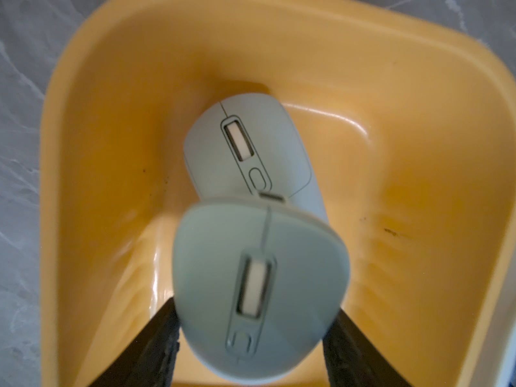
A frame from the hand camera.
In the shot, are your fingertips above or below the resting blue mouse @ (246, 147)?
below

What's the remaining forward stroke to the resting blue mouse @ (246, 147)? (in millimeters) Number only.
34

